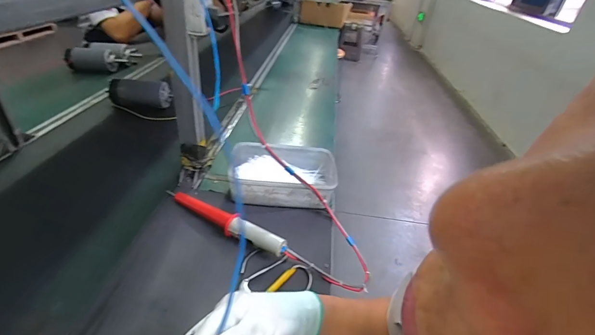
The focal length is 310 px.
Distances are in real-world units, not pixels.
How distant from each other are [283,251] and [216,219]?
0.149 metres

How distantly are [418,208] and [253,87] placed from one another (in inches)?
49.87

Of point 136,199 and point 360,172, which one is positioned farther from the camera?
point 360,172

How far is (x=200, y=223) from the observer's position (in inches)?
23.30

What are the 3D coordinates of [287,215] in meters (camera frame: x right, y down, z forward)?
(-0.020, 0.100, 0.651)

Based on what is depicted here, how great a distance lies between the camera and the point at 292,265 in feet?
1.778

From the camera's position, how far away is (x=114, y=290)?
47.4 centimetres

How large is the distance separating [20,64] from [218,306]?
4.075 ft

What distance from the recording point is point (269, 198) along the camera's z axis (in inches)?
25.00

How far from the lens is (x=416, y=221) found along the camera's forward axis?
70.86 inches

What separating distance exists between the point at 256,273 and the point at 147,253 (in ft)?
0.635

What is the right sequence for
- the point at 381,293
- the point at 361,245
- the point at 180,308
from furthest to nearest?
the point at 361,245
the point at 381,293
the point at 180,308

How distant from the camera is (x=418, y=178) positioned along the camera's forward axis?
2180 mm

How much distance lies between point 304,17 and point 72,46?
181.8 centimetres

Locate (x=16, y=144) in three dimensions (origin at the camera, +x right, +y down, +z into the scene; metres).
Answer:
(-0.656, -0.054, 0.731)

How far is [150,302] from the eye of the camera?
469mm

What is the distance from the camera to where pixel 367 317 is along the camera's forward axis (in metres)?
0.376

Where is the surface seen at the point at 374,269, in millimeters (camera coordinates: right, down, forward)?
(367, 486, 1490)

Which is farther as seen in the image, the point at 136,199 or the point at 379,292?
the point at 379,292

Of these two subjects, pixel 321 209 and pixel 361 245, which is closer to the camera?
pixel 321 209

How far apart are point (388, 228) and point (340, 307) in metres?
1.436

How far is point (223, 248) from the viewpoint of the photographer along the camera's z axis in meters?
0.557

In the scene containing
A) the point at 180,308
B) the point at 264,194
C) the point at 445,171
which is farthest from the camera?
the point at 445,171
